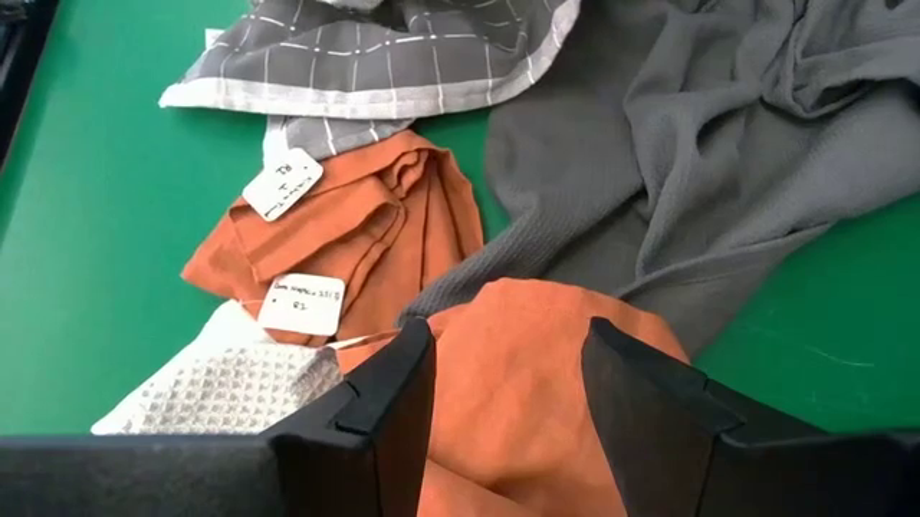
Distance from the fingertips to the orange cloth at pixel column 381, row 229: 20.1 cm.
From the fingertips, the distance to the white tag at pixel column 302, row 306 comes to 20.6 cm.
